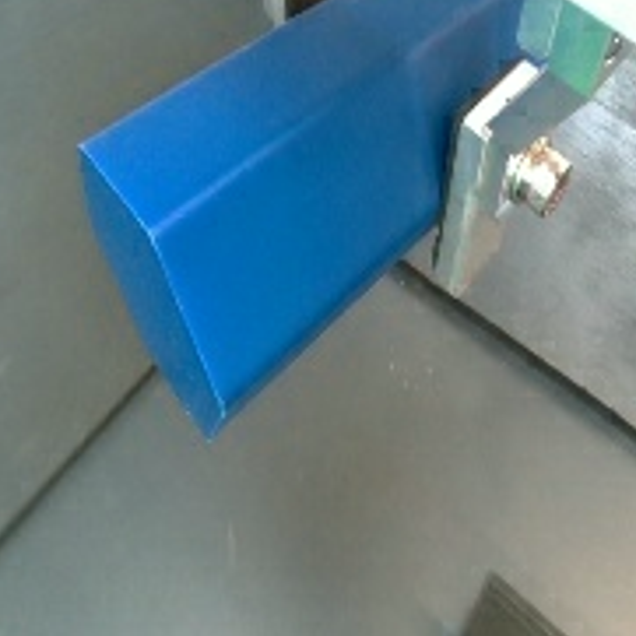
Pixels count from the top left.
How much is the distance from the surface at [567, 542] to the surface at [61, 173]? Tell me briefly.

They're about 31.3 centimeters apart.

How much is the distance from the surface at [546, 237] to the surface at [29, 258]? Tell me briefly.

They're about 29.5 centimeters apart.

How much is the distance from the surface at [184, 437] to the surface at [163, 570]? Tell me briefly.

They're about 5.7 centimeters apart.

